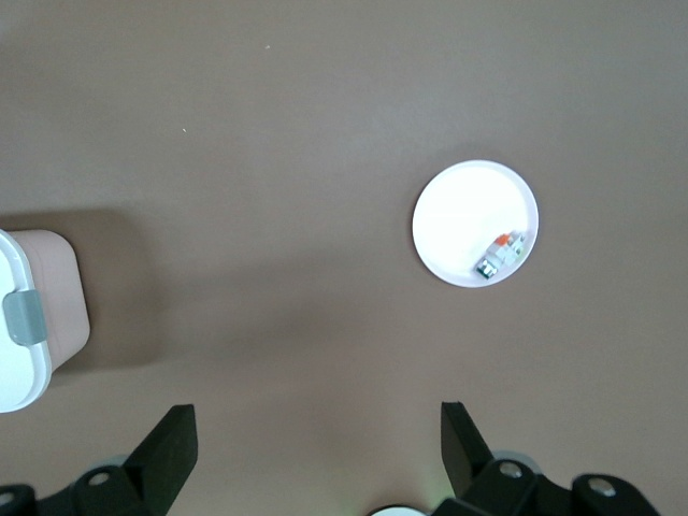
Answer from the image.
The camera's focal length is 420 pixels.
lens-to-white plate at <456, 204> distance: 61.4 cm
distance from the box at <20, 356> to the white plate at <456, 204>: 59.8 cm
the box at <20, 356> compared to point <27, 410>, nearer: The box at <20, 356>
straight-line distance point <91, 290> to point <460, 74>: 63.9 cm
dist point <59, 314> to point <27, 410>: 25.2 cm
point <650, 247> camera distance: 63.0 cm
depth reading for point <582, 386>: 67.1 cm
